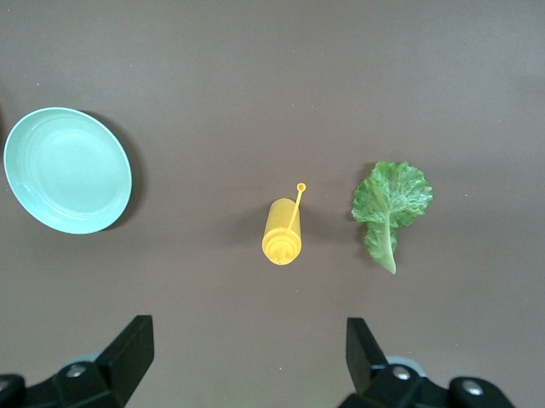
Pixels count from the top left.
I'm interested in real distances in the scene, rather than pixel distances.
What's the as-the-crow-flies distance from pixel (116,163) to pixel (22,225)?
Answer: about 21.7cm
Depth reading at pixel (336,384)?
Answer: about 63.2cm
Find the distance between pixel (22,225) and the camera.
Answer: about 56.3cm
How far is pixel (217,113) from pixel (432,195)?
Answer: about 35.2cm
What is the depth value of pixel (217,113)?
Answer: about 49.5cm
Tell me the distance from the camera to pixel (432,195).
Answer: about 50.8cm
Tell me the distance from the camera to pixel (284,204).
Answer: about 49.4cm
